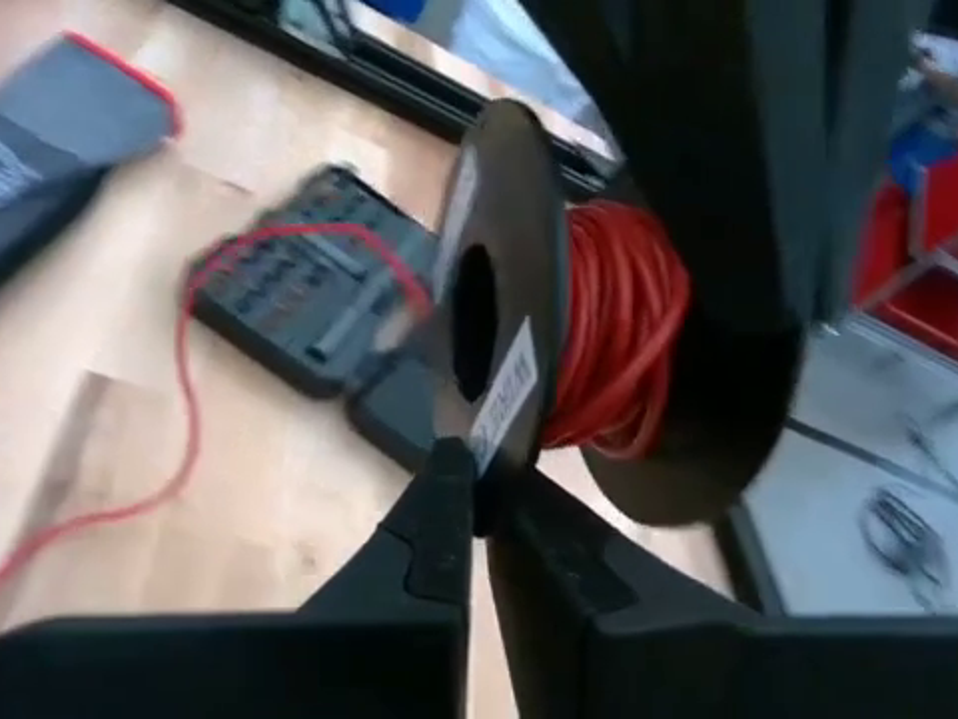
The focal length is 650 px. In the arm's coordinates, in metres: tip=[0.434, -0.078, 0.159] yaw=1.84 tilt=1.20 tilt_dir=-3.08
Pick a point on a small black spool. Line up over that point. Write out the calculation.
Small black spool: pixel (478, 300)
Spot straight below the gripper: (479, 473)
Error right in the image ≈ -0.007 m
Error up in the image ≈ 0.027 m
Image right, in the arm's axes = (cos(yaw), sin(yaw)) = (cos(1.84), sin(1.84)) = (-0.266, 0.964)
Image up, in the arm's axes = (-sin(yaw), cos(yaw)) = (-0.964, -0.266)
Move = error right × image right + error up × image up = -0.007 × (-0.266, 0.964) + 0.027 × (-0.964, -0.266) = (-0.024, -0.014) m
Goal = tip + move = (0.434, -0.078) + (-0.024, -0.014) = (0.410, -0.092) m
Distance to move = √((-0.024)² + (-0.014)²) = 0.028 m
Lined up to begin with (within 0.02 m)? 0.028 ≥ 0.02, so no
